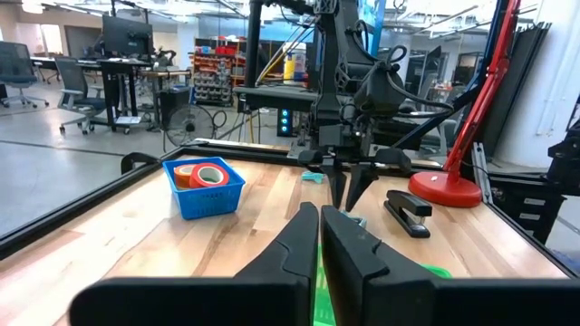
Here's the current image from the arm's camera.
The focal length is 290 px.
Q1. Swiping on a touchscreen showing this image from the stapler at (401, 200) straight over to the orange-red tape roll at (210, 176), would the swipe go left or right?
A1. Left.

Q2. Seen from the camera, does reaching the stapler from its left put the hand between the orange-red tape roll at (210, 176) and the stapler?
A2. Yes.

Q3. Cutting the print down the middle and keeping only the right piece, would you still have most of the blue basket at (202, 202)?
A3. No.

